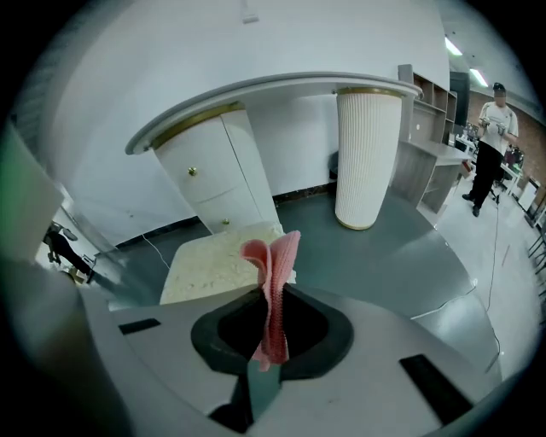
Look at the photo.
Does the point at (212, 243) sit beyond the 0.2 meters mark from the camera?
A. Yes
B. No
A
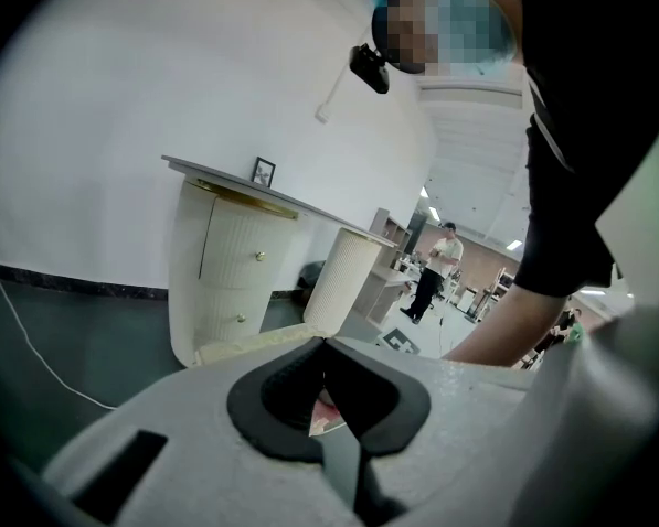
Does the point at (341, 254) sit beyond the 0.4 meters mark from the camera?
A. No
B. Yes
B
